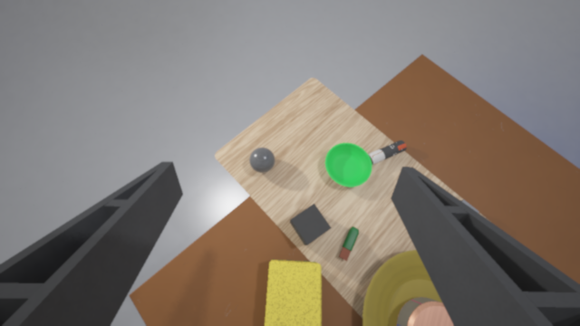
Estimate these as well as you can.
Query: Camera-wise, the plug at pixel column 349, row 243 or the bowl at pixel column 348, row 164, which is closer?
Result: plug
Query: Depth of the cube at pixel column 310, row 225 from the viewer (cm)?
Result: 31.3
Query: Need to know the nearer one: the battery at pixel column 387, row 151 or the spot at column 435, row 308.
Result: spot at column 435, row 308
Query: Please identify which of the spot at column 303, row 58 and the sponge at pixel column 294, row 293 is nearest the camera.
Result: sponge at pixel column 294, row 293
Query: Can you tell how far the ball at pixel column 262, row 159 is from the camera (cm)?
Result: 34.6
Query: Give me the range from the camera to the spot at column 25, row 39. Measure in cm.
Result: 147.3
Query: distance from camera to the spot at column 273, row 209 (cm)?
Result: 36.1
